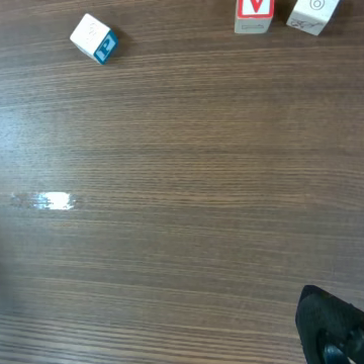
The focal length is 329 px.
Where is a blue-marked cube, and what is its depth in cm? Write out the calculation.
Position in the image: (94, 37)
Opposite edges: (76, 26), (112, 50)
Apparent size = sqrt((112 - 76)**2 + (50 - 26)**2) = 43 px
Real size ~ 4.1 cm
Depth = focal length * real size / apparent size = 329 * 4.1 / 43 = 31.4 cm
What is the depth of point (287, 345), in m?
0.303
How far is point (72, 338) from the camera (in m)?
0.348
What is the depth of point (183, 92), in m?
0.326
